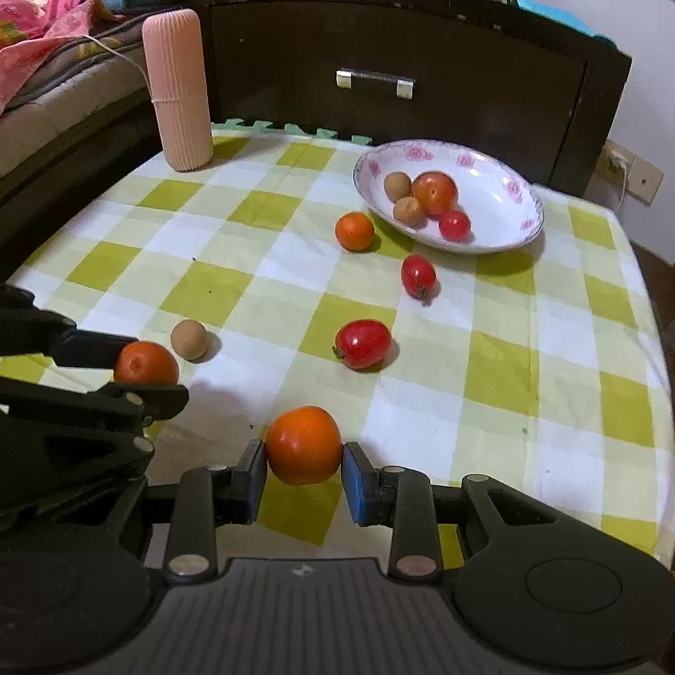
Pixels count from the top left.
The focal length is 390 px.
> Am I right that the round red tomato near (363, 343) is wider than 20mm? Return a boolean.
true
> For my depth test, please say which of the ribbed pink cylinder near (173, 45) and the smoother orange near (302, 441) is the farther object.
ribbed pink cylinder
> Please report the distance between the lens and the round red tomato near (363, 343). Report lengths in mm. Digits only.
231
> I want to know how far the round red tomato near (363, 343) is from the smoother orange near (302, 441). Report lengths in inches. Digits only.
4.3
